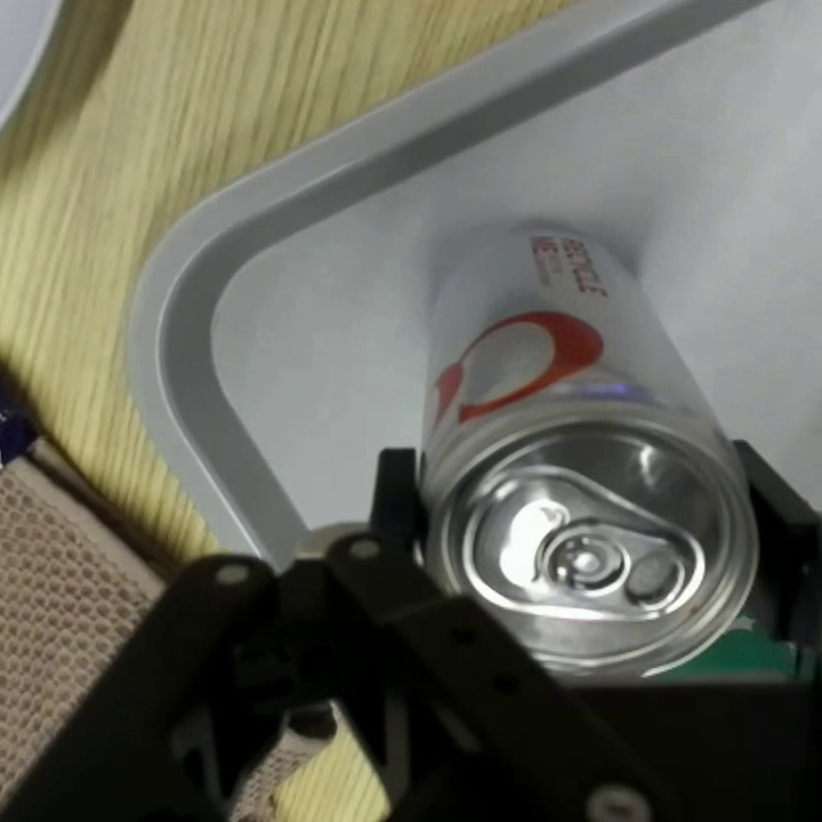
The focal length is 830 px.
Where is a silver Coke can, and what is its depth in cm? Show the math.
Location: (582, 483)
Endpoints: (423, 463), (730, 445)
Size in the image = sqrt((730 - 423)^2 + (463 - 445)^2) = 308 px
Actual size ≈ 5.2 cm
Depth = focal length * actual size / size in the image = 830 * 5.2 / 308 = 14.0 cm
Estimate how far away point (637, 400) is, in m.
0.14
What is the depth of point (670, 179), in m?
0.22
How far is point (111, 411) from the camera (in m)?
0.26
